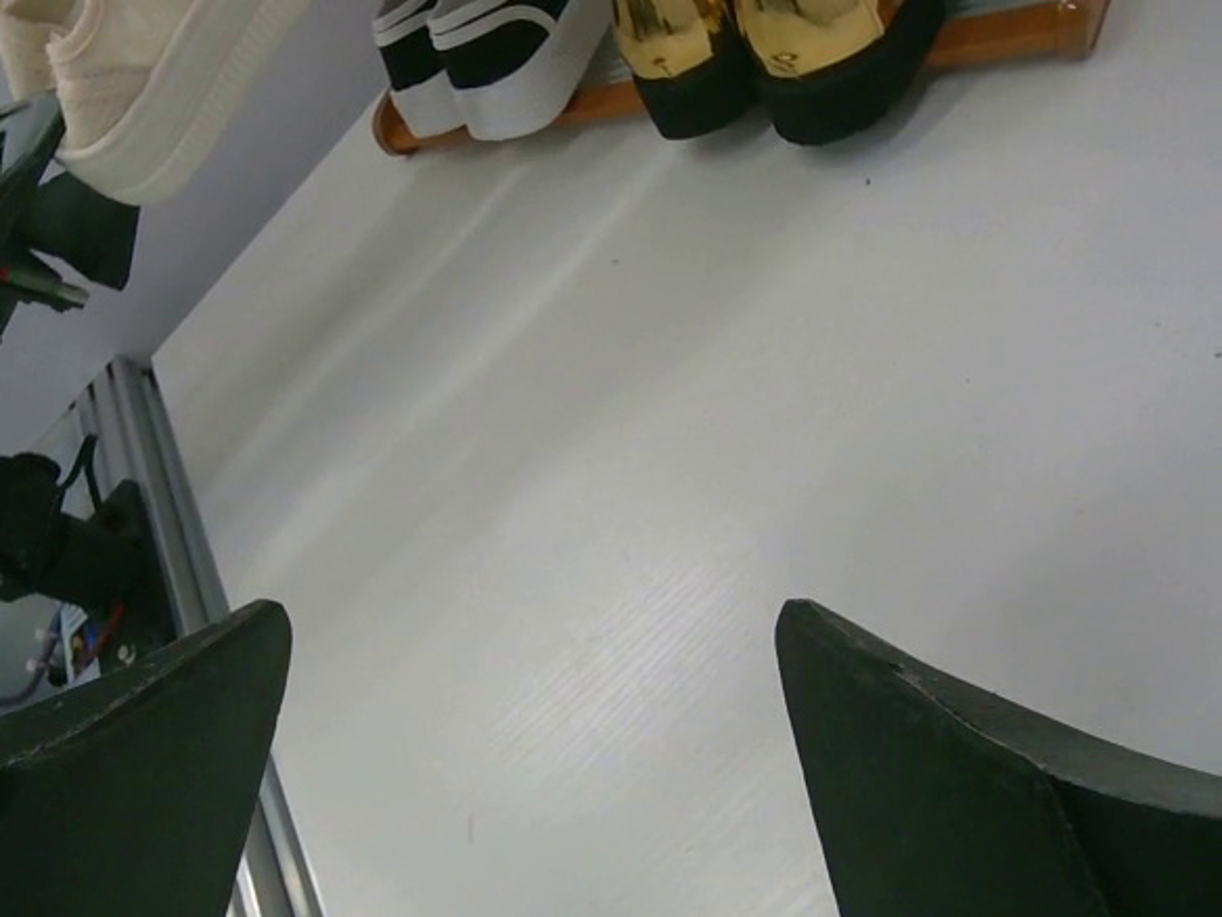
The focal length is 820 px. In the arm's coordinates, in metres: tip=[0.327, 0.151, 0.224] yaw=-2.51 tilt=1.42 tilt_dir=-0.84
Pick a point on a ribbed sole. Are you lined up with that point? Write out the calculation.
Ribbed sole: at (224, 42)
Going straight down, the gripper lands at: (823, 800)
Offset right in the image ~ -0.166 m
Offset up in the image ~ 0.313 m
Image right, in the arm's axes = (cos(yaw), sin(yaw)) = (cos(-2.51), sin(-2.51)) = (-0.807, -0.590)
Image up, in the arm's axes = (-sin(yaw), cos(yaw)) = (0.590, -0.807)
Move = offset right * image right + offset up * image up = -0.166 * (-0.807, -0.590) + 0.313 * (0.590, -0.807) = (0.319, -0.155) m
Goal = tip + move = (0.327, 0.151) + (0.319, -0.155) = (0.646, -0.004) m
Length of the move = sqrt(0.319**2 + (-0.155)**2) = 0.355 m
Lined up (within 0.02 m)? 0.355 >= 0.02, so no
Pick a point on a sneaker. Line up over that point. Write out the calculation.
Sneaker: at (155, 74)
Going straight down, the gripper lands at: (823, 800)
Offset right in the image ~ -0.191 m
Offset up in the image ~ 0.293 m
Image right, in the arm's axes = (cos(yaw), sin(yaw)) = (cos(-2.51), sin(-2.51)) = (-0.807, -0.590)
Image up, in the arm's axes = (-sin(yaw), cos(yaw)) = (0.590, -0.807)
Move = offset right * image right + offset up * image up = -0.191 * (-0.807, -0.590) + 0.293 * (0.590, -0.807) = (0.327, -0.124) m
Goal = tip + move = (0.327, 0.151) + (0.327, -0.124) = (0.654, 0.027) m
Length of the move = sqrt(0.327**2 + (-0.124)**2) = 0.350 m
Lined up before moving (within 0.02 m)? 0.350 >= 0.02, so no
